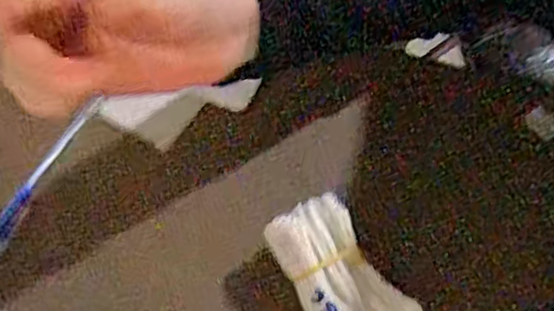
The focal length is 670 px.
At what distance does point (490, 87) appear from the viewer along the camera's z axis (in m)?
0.443

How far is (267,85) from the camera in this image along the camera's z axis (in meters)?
0.415

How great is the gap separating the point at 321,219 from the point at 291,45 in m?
0.115

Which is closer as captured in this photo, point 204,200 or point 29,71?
point 29,71

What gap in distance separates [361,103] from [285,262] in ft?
0.448

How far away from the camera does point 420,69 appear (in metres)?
0.437

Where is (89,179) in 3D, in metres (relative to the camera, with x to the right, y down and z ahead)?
(-0.108, 0.014, 0.382)

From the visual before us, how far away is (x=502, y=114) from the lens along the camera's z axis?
1.459ft

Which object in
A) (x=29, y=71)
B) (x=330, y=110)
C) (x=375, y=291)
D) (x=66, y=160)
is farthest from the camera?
(x=330, y=110)

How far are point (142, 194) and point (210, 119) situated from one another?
0.062 metres

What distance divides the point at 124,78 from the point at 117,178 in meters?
0.112

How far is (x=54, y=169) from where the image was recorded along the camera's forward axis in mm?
378

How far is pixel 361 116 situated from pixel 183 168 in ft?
0.393

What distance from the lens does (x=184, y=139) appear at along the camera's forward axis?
15.82 inches

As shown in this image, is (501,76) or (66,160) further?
(501,76)

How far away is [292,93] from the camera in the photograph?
1.376 feet

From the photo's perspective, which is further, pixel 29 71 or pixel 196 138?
pixel 196 138

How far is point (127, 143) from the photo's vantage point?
0.393 meters

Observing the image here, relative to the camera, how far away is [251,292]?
0.373 meters

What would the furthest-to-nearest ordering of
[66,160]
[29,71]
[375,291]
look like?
[66,160], [375,291], [29,71]

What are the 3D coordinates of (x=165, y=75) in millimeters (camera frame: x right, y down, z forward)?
(-50, -36, 301)

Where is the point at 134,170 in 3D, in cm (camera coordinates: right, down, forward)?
(-8.4, 0.9, 38.8)

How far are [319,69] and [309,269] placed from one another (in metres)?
0.139
